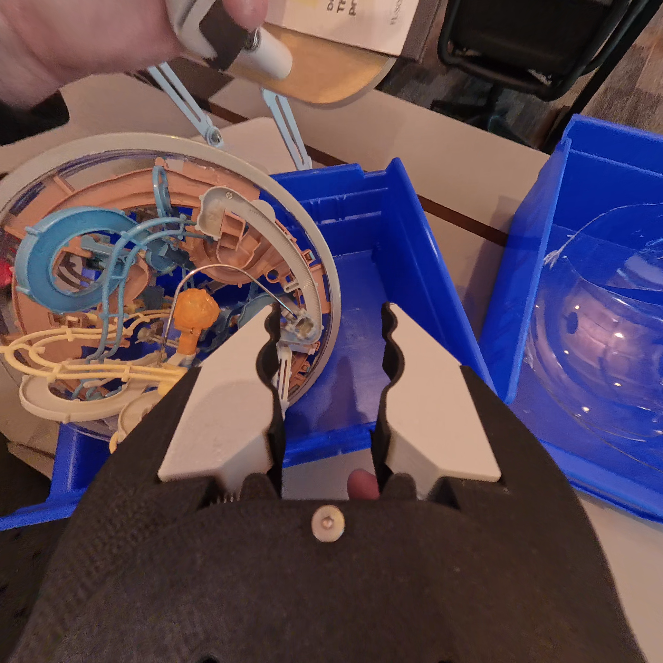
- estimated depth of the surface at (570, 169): 28.1 cm.
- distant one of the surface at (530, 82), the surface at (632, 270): The surface at (530, 82).
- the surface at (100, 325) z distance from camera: 15.5 cm.
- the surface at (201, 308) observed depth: 14.7 cm.
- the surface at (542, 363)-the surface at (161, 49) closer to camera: The surface at (161, 49).
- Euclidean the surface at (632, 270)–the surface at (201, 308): 42.9 cm.
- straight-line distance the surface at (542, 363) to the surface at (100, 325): 34.9 cm.
